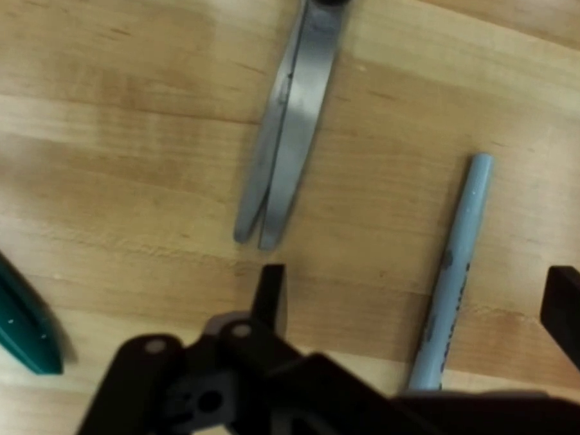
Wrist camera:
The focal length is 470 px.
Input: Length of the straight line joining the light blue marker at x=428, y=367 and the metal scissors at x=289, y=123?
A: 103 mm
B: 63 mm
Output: A
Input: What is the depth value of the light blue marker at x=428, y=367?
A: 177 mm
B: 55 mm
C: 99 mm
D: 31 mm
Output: A
